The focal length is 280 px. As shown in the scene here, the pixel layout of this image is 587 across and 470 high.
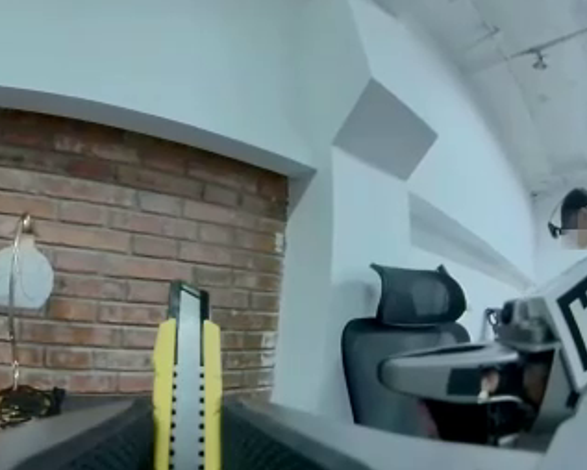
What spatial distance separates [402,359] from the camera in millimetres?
214

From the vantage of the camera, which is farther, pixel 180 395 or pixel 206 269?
pixel 206 269

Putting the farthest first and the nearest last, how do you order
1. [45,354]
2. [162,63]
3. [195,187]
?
1. [195,187]
2. [162,63]
3. [45,354]

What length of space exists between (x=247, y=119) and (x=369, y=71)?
357 millimetres

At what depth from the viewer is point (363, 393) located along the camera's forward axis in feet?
1.997

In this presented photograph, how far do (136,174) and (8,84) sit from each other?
36.8 cm

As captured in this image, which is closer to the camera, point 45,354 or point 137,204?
point 45,354

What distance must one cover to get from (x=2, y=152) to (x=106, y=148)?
0.852 feet

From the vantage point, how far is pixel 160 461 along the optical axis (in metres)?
0.076

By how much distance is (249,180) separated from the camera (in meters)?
0.859

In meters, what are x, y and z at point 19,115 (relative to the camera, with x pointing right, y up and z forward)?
(-0.620, 0.323, 0.433)

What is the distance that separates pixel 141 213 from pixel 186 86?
33.8cm

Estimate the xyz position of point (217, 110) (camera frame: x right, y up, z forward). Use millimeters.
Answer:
(-171, 316, 657)

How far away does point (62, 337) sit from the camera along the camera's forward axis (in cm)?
44.4

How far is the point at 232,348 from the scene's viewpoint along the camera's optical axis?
74.2 cm

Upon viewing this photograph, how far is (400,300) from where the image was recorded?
0.731 metres

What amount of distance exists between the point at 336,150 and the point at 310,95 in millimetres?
224

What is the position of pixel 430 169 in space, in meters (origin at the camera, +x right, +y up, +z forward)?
(0.645, 0.303, 1.343)

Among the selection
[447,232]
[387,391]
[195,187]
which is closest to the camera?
[387,391]

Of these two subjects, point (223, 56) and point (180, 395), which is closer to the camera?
point (180, 395)

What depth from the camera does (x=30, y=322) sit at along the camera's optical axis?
400 millimetres

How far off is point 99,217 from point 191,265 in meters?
0.270

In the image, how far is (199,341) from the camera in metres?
0.106
